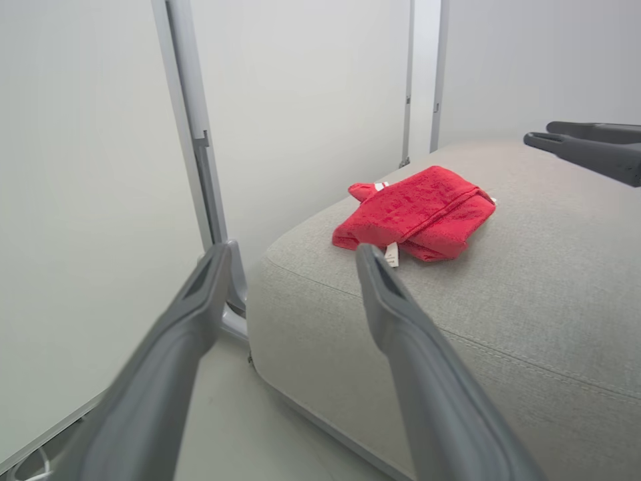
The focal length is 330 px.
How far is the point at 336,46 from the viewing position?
3.044 feet

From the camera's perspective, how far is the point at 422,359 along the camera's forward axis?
0.227 ft

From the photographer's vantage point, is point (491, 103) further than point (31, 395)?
Yes

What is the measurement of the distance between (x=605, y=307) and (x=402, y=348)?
37.2cm

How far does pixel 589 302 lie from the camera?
33.9cm

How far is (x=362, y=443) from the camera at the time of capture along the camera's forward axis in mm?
458

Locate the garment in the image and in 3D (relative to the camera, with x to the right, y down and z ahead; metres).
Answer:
(417, 210), at (0.113, -0.035, 0.387)

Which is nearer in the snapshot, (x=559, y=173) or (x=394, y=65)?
(x=559, y=173)

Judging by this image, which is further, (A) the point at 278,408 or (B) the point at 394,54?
(B) the point at 394,54

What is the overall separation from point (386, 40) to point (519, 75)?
1.464ft

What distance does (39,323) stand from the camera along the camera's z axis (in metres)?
0.497

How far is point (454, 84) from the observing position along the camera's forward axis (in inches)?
45.65

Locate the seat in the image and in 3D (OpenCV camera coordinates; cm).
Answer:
[544, 280], at (24.7, 4.4, 36.9)

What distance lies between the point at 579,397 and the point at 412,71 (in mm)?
1236

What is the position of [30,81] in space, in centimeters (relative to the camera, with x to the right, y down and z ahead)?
(-40.8, -22.4, 41.7)

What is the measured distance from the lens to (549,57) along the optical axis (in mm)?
968

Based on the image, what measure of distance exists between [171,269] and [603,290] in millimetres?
702

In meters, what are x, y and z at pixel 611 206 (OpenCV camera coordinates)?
(0.471, -0.056, 0.534)

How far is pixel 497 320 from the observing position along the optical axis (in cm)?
34.2
